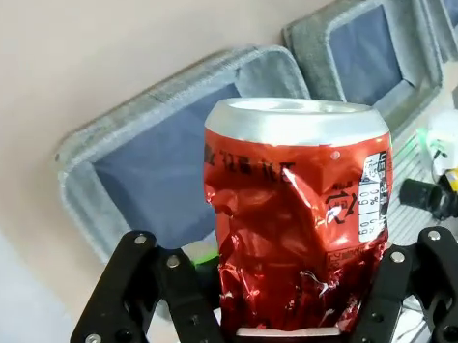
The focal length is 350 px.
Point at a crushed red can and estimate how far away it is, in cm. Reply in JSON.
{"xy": [299, 173], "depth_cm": 9.4}
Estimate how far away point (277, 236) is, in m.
0.10
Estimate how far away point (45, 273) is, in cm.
32.4
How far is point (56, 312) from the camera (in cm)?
32.9
